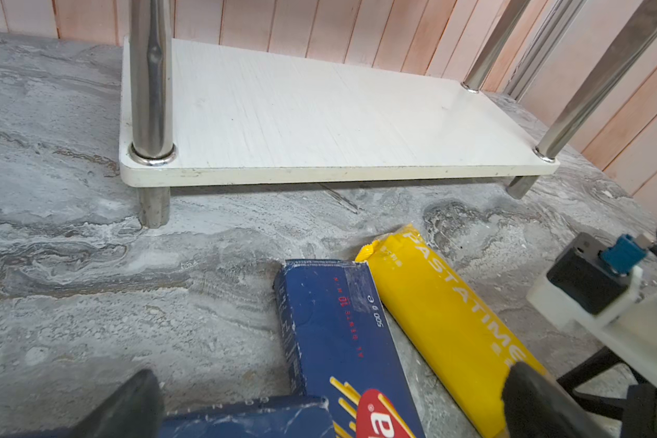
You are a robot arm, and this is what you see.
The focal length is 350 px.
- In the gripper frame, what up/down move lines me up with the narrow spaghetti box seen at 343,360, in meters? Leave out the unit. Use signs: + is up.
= -0.094
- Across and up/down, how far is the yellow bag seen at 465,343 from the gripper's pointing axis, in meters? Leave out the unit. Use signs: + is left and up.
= (-0.098, -0.122)
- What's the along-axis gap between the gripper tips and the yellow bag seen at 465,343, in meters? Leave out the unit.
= 0.116
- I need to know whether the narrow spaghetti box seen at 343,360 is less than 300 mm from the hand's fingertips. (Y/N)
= Y
